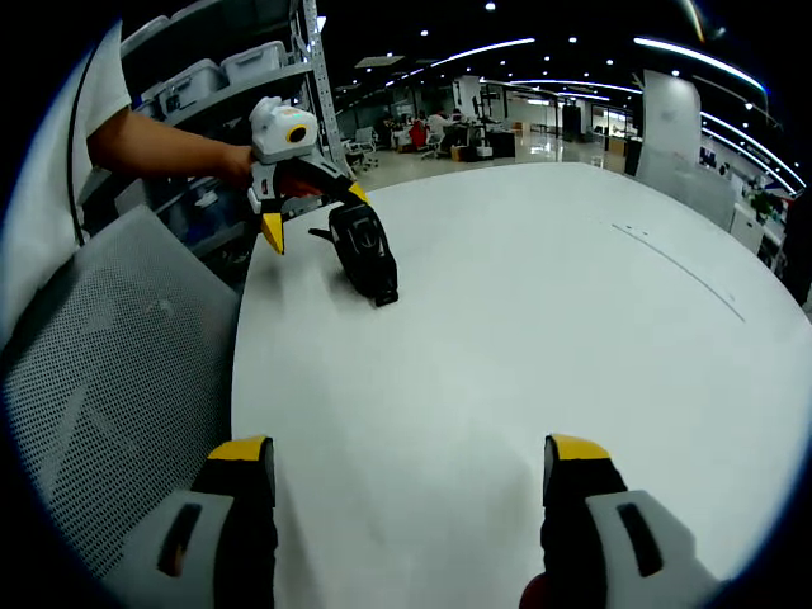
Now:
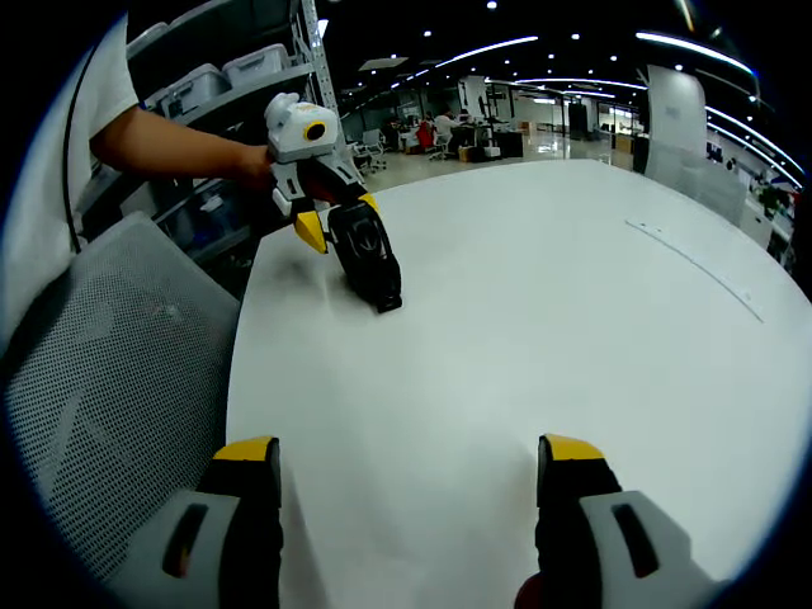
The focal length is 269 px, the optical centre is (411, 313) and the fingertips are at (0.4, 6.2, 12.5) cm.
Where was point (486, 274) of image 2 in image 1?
[478, 273]
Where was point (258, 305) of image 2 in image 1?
[257, 299]
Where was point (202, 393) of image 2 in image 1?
[205, 387]
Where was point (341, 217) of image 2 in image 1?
[343, 216]
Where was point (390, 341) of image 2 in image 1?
[387, 335]
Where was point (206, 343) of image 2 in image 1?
[207, 336]
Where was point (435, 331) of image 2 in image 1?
[430, 326]
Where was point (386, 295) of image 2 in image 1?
[383, 290]
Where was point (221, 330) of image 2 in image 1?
[223, 323]
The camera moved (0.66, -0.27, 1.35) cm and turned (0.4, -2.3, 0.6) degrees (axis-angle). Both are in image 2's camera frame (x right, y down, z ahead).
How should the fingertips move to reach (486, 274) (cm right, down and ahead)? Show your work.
In image 1: (478, 273)
Lens distortion: small
Corrected for the turn = (478, 273) rotated by (-0.4, 2.3, -0.6) degrees = (489, 274)
Parallax in x = 489 - 486 = 3 px, too small to triangulate
Depth ≈ 25.8 cm
Right of the camera ≈ 7.4 cm
Down from the camera ≈ -3.9 cm
From the fingertips = (right, down, depth) - fingertips = (7.4, -3.9, 25.8) - (0.4, 6.2, 12.5) = (7.0, -10.1, 13.3) cm
Between the fingers? no
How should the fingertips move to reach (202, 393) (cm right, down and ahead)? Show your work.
In image 1: (205, 387)
Lens distortion: too large to triangulate
Depth ≈ 18.5 cm
Right of the camera ≈ -19.4 cm
Down from the camera ≈ 7.4 cm
From the fingertips = (right, down, depth) - fingertips = (-19.4, 7.4, 18.5) - (0.4, 6.2, 12.5) = (-19.8, 1.2, 6.0) cm
Between the fingers? no
